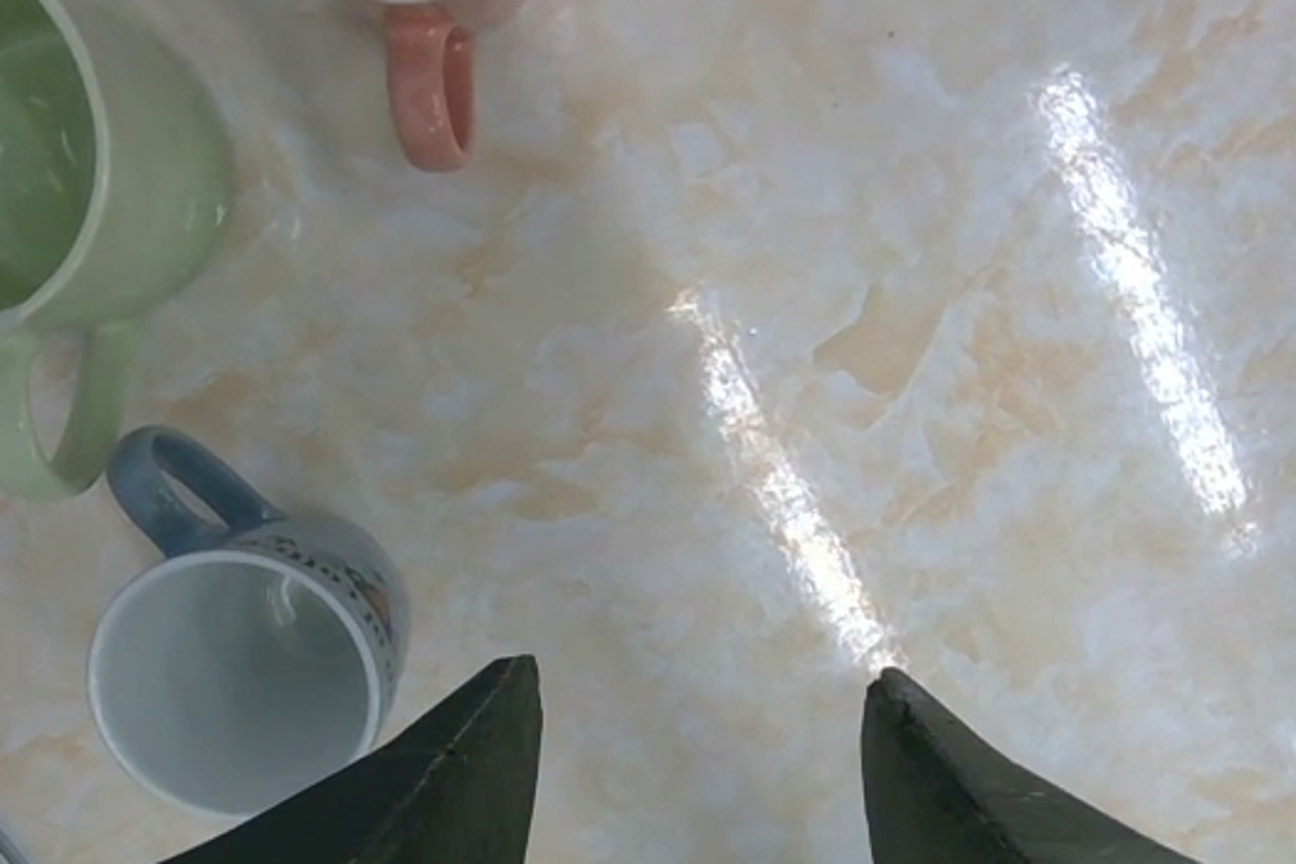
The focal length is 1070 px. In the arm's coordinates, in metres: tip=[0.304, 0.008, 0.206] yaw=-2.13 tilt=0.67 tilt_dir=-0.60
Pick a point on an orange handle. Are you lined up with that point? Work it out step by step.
Orange handle: at (430, 45)
Spot straight below the gripper: (674, 500)
Error right in the image ≈ -0.055 m
Error up in the image ≈ 0.114 m
Image right, in the arm's axes = (cos(yaw), sin(yaw)) = (cos(-2.13), sin(-2.13)) = (-0.531, -0.848)
Image up, in the arm's axes = (-sin(yaw), cos(yaw)) = (0.848, -0.531)
Move = error right × image right + error up × image up = -0.055 × (-0.531, -0.848) + 0.114 × (0.848, -0.531) = (0.126, -0.014) m
New position = tip + move = (0.304, 0.008) + (0.126, -0.014) = (0.430, -0.006) m
Distance to move = √(0.126² + (-0.014)²) = 0.127 m
Lined up (within 0.02 m)? 0.127 ≥ 0.02, so no
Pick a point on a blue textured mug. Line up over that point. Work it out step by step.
Blue textured mug: at (248, 643)
Spot straight below the gripper: (674, 500)
Error right in the image ≈ -0.122 m
Error up in the image ≈ -0.034 m
Image right, in the arm's axes = (cos(yaw), sin(yaw)) = (cos(-2.13), sin(-2.13)) = (-0.531, -0.848)
Image up, in the arm's axes = (-sin(yaw), cos(yaw)) = (0.848, -0.531)
Move = error right × image right + error up × image up = -0.122 × (-0.531, -0.848) + (-0.034) × (0.848, -0.531) = (0.036, 0.122) m
New position = tip + move = (0.304, 0.008) + (0.036, 0.122) = (0.340, 0.130) m
Distance to move = √(0.036² + 0.122²) = 0.127 m
Lined up already (within 0.02 m)? 0.127 ≥ 0.02, so no
